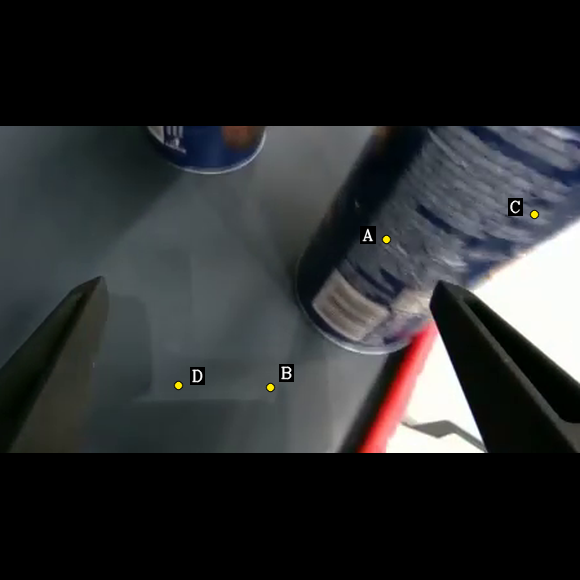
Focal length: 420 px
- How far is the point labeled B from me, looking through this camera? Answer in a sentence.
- The range from the camera to the point labeled B is 182 millimeters.
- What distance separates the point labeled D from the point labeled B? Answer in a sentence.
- Going straight from the point labeled D to the point labeled B covers 39 millimeters.
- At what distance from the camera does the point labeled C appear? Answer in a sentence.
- The camera sees the point labeled C at a depth of 111 millimeters.
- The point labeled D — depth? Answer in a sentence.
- Seen from the camera, the point labeled D lies at a depth of 175 millimeters.
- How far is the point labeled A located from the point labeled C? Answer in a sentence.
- A straight line from the point labeled A to the point labeled C would be 38 millimeters long.
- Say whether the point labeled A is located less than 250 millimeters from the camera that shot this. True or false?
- true
